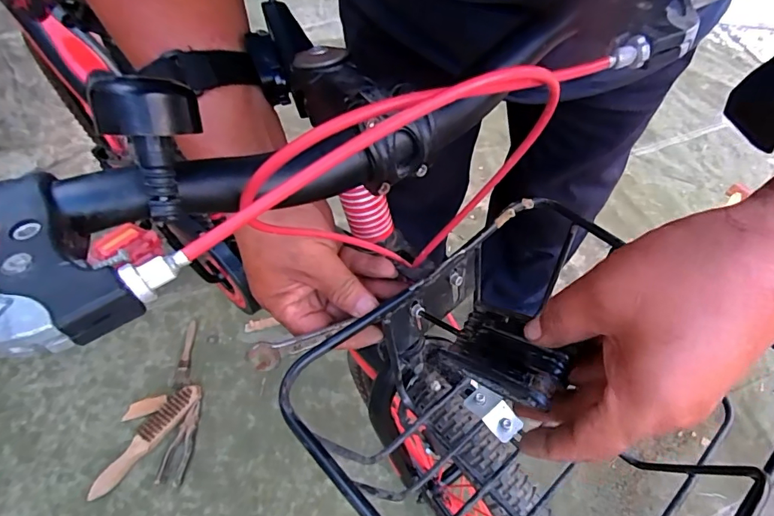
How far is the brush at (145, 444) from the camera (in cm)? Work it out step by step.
Opposite edges: (86, 498), (200, 386)
Physical span across the view ≈ 31.4 cm
Apparent span = √((200 − 86)² + (498 − 386)²) = 160 px
Focal length ≈ 450 px
Depth = focal length × physical span / apparent span = 450 × 31.4 / 160 = 88.3 cm
